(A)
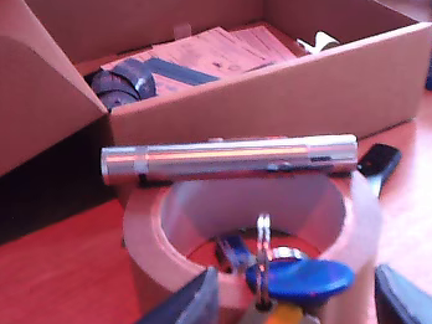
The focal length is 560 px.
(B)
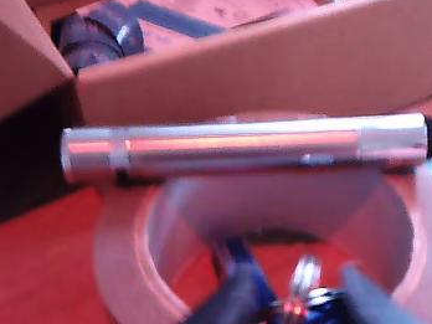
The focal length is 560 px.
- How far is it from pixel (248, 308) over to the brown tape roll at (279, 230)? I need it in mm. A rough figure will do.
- 102 millimetres
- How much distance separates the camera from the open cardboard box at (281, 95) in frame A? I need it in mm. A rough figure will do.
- 300 millimetres
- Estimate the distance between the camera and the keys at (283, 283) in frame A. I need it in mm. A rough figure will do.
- 183 millimetres
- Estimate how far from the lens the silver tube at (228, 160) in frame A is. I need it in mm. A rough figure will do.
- 238 millimetres
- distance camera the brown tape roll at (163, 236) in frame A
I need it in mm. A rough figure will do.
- 220 millimetres
